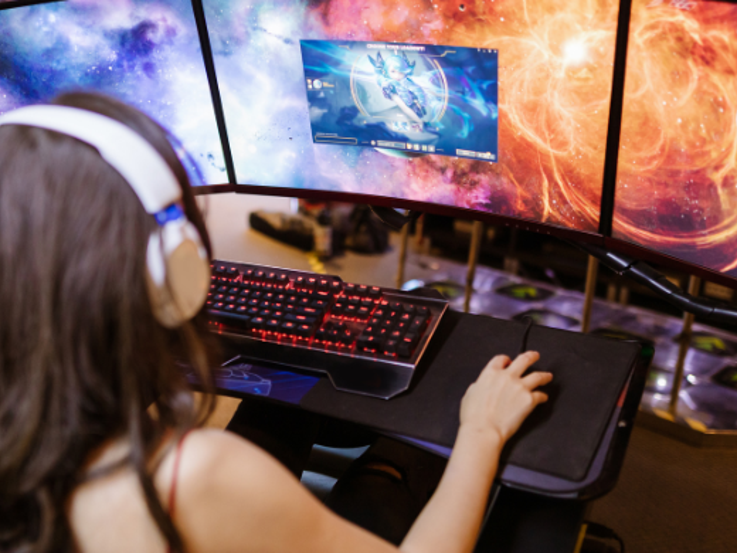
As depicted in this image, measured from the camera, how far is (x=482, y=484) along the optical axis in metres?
0.77

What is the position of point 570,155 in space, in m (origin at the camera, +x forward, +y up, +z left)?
(1.11, 0.17, -0.28)

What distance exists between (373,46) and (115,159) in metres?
0.68

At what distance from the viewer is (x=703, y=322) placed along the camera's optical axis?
8.76ft

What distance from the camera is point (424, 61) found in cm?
114

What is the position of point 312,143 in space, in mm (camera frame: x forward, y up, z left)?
(1279, 222, 95)

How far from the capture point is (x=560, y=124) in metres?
1.10

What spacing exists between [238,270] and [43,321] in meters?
0.61

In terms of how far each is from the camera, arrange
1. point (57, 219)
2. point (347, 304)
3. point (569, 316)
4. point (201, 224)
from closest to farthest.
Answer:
point (57, 219) → point (201, 224) → point (347, 304) → point (569, 316)

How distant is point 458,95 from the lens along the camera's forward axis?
1.15m

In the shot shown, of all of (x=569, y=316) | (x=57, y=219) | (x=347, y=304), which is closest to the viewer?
(x=57, y=219)

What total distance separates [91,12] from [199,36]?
17 cm

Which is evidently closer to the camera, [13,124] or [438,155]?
[13,124]

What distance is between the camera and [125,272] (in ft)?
1.82

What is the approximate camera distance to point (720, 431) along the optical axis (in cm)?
197

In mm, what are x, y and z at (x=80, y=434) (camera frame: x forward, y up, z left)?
(565, -121, 220)

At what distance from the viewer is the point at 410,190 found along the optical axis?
1263 mm

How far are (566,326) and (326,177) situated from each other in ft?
5.08

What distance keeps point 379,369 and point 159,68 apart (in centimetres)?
65

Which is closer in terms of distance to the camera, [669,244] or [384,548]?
[384,548]

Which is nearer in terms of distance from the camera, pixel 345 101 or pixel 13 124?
pixel 13 124

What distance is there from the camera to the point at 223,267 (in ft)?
3.83

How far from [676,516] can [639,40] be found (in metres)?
1.12
